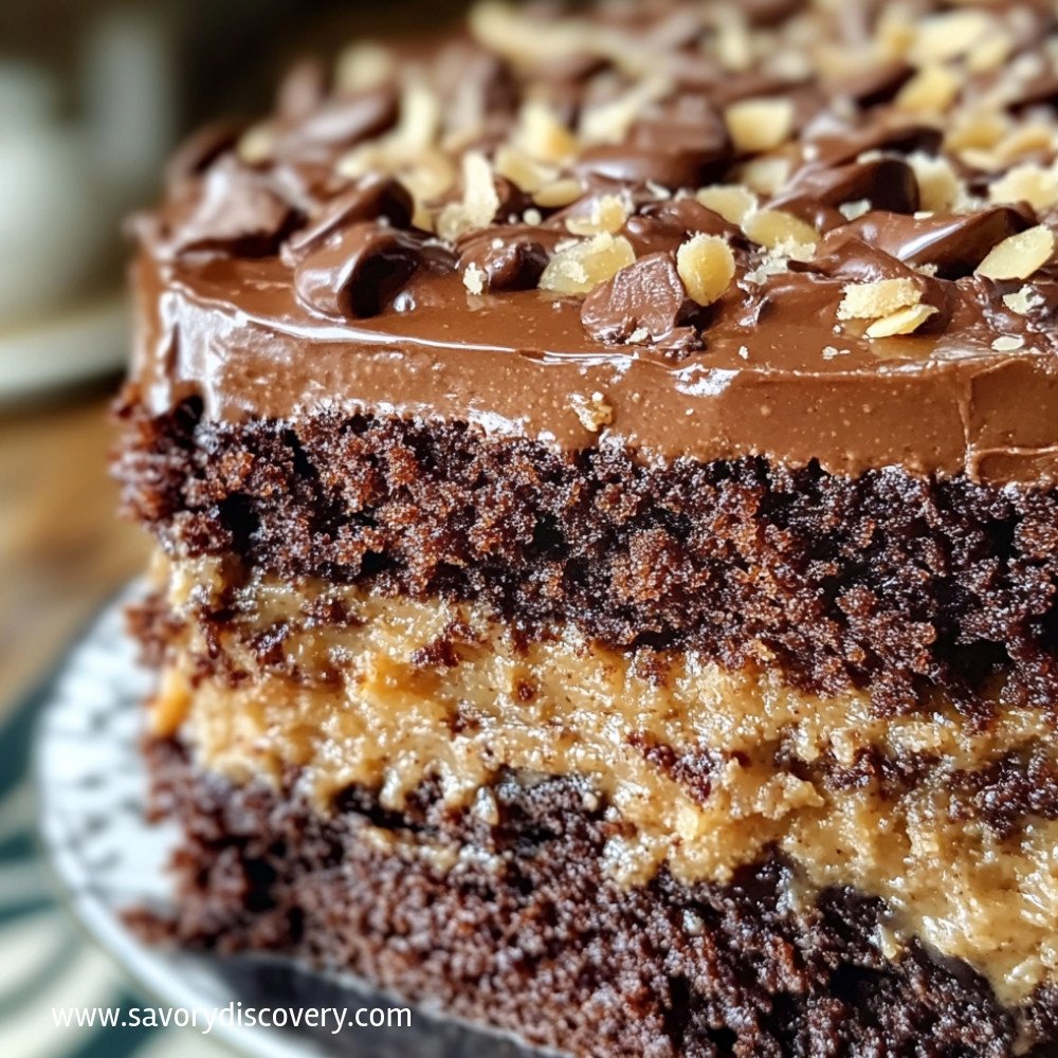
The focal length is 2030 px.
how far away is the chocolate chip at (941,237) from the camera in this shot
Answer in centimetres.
about 18.0 cm
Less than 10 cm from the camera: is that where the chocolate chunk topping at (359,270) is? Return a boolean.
false
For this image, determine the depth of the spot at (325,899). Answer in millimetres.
about 220 mm
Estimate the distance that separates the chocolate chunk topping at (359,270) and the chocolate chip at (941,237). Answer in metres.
about 0.053 m
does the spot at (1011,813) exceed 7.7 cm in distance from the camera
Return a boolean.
true
